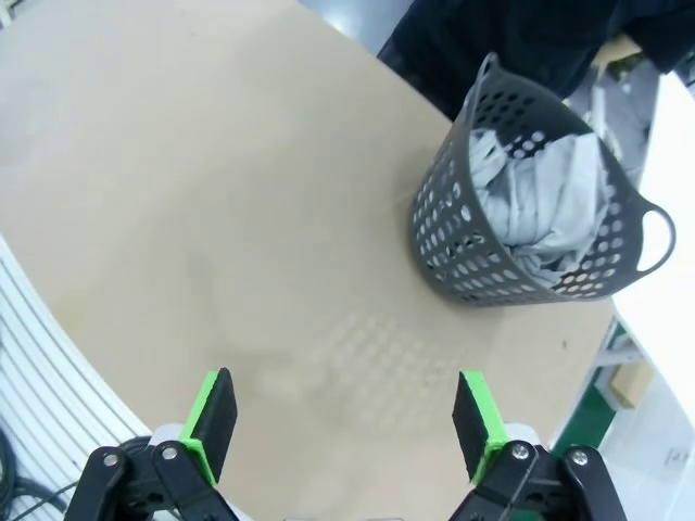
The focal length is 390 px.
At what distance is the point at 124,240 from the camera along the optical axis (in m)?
0.418

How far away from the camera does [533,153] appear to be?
444mm

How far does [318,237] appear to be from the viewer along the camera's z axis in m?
0.479

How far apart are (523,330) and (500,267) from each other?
0.236 metres

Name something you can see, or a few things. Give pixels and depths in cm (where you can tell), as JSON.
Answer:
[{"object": "training pants", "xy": [548, 207], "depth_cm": 40.6}, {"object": "black mesh basket", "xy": [456, 244]}]

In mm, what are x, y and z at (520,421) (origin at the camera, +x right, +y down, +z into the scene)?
(243, 213, 489)

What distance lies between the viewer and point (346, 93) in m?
0.540

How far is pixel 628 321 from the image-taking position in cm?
59.5

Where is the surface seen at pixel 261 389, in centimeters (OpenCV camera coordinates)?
(-9.7, 13.4, 42.1)

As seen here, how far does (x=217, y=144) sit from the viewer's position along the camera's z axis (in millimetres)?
475

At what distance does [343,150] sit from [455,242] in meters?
0.220

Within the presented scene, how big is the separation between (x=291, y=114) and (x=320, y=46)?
149mm

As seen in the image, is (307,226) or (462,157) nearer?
(462,157)

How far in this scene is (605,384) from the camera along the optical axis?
1.352 meters

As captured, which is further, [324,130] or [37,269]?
[324,130]

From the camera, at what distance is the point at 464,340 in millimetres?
495

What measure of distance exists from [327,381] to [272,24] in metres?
0.543
